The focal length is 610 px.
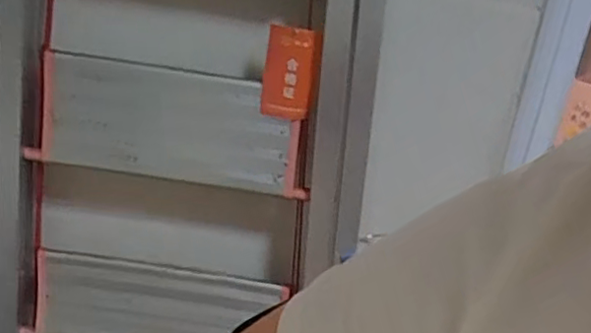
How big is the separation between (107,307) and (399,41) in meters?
0.457

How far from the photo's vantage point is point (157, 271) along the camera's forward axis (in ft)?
2.365

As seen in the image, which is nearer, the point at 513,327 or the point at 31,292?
the point at 513,327

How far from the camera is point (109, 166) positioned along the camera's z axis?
2.111 feet

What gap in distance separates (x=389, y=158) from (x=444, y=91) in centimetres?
8.8

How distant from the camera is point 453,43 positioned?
0.605 meters

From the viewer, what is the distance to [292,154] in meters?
0.635

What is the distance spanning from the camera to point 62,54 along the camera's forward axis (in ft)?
1.968

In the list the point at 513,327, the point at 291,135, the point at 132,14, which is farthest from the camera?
the point at 291,135

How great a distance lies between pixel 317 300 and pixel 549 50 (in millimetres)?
451

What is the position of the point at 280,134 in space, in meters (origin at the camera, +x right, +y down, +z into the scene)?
(-0.016, -0.033, 0.629)

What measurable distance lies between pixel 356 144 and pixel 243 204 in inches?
5.90

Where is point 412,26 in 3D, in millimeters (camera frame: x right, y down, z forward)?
(109, -131, 574)

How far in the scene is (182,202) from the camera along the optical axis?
695 mm

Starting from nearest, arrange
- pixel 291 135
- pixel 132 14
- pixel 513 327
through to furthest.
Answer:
pixel 513 327 < pixel 132 14 < pixel 291 135

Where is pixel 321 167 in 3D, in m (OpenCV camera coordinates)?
(0.027, 0.002, 0.642)

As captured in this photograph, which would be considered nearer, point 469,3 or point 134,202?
point 469,3

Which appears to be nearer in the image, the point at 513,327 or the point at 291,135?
the point at 513,327

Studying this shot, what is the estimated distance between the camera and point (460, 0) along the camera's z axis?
1.909 feet

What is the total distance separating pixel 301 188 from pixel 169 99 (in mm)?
165

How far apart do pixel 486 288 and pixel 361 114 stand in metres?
0.428

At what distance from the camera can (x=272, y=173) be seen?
64.2 centimetres

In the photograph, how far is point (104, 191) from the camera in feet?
2.262
